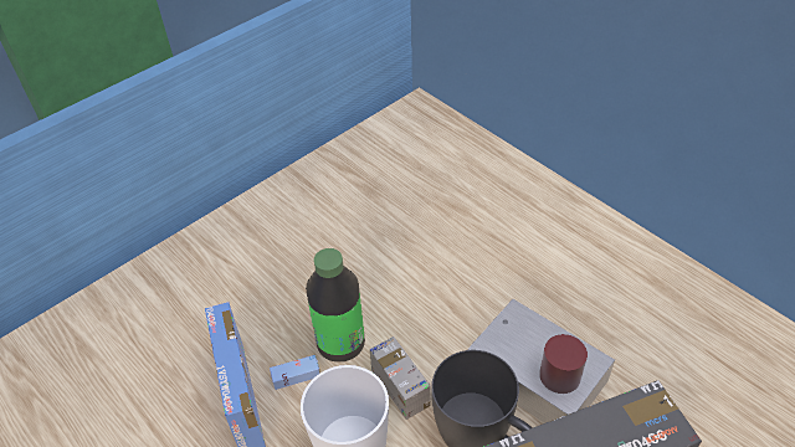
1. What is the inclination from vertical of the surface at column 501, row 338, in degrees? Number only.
90
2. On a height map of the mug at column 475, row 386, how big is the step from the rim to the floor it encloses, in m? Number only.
0.074
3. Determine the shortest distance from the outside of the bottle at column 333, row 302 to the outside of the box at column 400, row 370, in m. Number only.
0.026
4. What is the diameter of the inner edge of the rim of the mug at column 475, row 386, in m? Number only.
0.084
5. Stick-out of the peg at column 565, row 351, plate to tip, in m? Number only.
0.046
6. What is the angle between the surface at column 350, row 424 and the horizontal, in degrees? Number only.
0
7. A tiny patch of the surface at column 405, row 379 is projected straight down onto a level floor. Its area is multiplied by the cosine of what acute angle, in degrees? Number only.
0
